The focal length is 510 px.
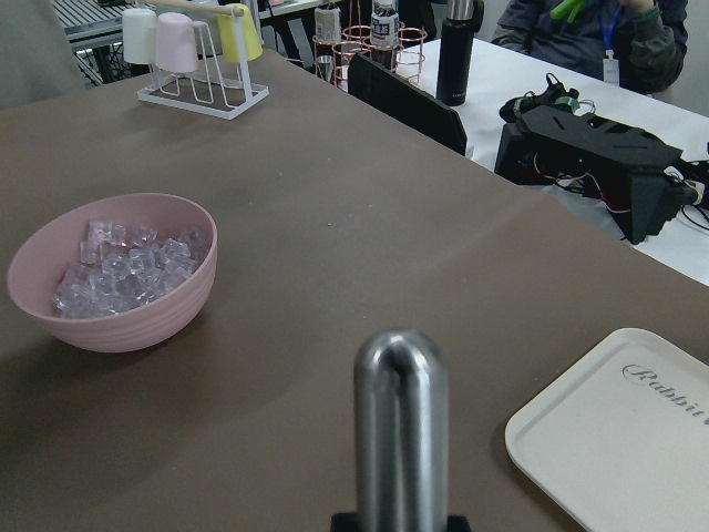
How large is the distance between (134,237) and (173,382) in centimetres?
18.4

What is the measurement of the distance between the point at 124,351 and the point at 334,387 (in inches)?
8.15

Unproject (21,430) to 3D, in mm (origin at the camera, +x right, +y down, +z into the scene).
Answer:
(-305, 152, 465)

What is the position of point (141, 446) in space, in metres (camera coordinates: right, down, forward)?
(-0.190, 0.161, 0.453)

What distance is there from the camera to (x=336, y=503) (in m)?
0.41

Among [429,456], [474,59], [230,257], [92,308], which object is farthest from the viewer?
[474,59]

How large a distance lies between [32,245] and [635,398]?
61.0cm

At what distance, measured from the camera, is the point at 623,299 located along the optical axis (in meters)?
0.58

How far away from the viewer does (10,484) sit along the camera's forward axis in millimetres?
427

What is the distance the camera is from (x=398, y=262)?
0.64 meters

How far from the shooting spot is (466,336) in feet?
1.78

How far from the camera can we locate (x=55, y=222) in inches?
21.46

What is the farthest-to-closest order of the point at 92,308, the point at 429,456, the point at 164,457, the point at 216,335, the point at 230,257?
the point at 230,257 > the point at 216,335 > the point at 92,308 > the point at 164,457 > the point at 429,456

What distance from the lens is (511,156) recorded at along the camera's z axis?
2.963 feet

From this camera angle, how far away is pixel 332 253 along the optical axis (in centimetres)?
65.0

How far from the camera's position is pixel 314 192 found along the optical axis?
0.76 metres

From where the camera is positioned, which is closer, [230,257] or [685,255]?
[230,257]

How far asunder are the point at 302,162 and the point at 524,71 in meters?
0.85

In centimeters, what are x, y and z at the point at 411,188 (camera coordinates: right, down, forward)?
(8.3, -11.2, 76.0)

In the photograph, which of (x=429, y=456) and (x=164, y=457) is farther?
(x=164, y=457)

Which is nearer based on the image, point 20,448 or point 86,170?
point 20,448

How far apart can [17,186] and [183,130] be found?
0.28 metres

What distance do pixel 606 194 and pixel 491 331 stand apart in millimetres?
435
